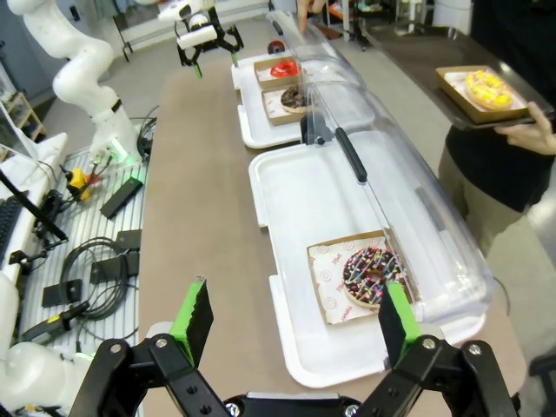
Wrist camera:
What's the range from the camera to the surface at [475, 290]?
Its depth is about 29.3 cm.

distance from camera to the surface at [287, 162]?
It's about 64.3 cm away.

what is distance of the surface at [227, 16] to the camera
Its depth is about 305.6 cm.

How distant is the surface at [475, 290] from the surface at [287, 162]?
Looks like 44.4 cm.

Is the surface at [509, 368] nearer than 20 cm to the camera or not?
No.

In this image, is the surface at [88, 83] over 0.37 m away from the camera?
Yes.

